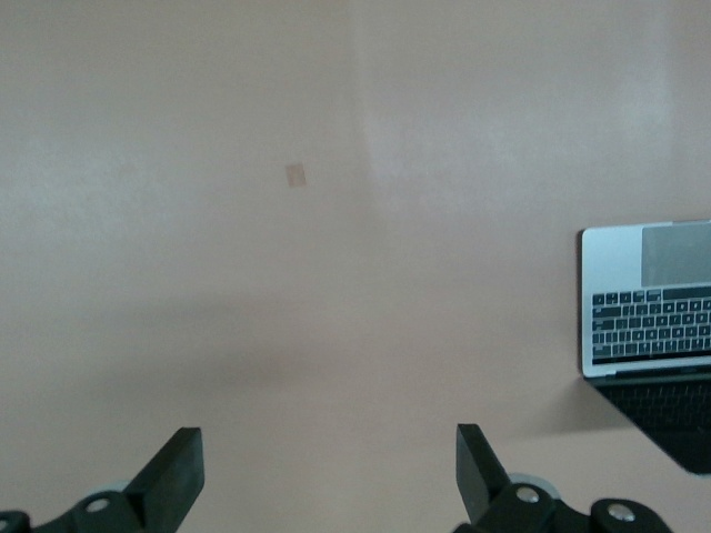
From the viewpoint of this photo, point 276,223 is 58.1 cm away.
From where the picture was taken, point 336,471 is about 62.5 cm away.
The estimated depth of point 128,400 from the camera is 60.9 cm.
